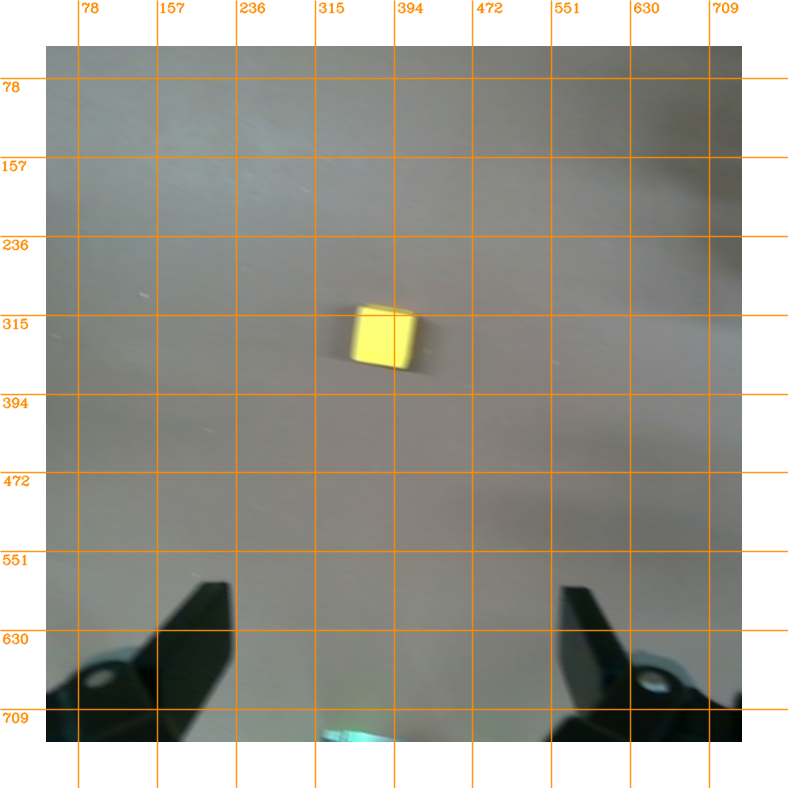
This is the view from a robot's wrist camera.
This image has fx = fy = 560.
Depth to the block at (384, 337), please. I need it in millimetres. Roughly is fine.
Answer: 510 mm
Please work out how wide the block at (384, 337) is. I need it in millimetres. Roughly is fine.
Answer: 51 mm
